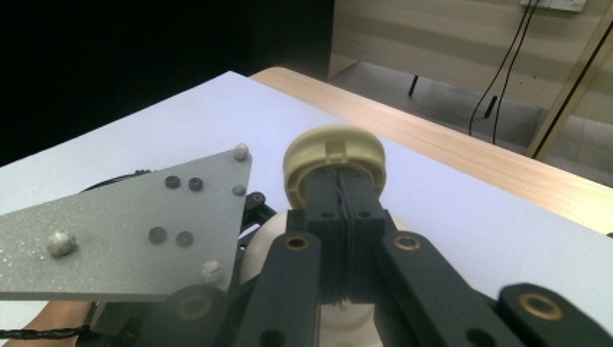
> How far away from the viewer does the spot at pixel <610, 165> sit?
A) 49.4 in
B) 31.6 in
A)
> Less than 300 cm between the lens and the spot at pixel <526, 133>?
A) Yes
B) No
A)
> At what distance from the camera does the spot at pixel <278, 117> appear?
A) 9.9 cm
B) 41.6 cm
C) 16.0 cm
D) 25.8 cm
B)
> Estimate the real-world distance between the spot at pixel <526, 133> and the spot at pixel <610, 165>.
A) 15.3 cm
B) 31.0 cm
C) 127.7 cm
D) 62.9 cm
B)
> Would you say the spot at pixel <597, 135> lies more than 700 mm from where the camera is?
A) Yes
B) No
A)
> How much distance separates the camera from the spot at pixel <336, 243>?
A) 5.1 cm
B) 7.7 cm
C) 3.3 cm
B)
